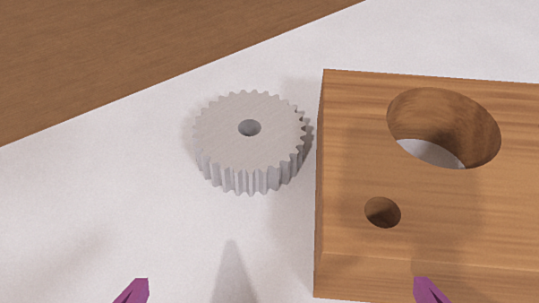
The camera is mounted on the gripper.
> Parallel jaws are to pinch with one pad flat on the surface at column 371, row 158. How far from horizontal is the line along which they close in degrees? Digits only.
90
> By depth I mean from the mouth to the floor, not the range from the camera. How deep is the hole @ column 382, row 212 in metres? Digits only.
0.015
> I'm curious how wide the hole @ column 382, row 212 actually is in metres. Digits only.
0.014
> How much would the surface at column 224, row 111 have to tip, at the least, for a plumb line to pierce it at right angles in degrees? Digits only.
0
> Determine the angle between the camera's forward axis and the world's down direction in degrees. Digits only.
40
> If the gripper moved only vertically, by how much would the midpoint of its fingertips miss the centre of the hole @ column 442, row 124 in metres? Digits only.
0.109
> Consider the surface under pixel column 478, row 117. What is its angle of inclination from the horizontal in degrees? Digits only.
90
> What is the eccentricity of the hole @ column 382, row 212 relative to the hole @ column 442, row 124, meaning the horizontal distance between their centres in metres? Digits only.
0.057
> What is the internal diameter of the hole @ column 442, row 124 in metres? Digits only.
0.050
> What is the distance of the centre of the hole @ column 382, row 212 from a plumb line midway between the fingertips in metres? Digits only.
0.053
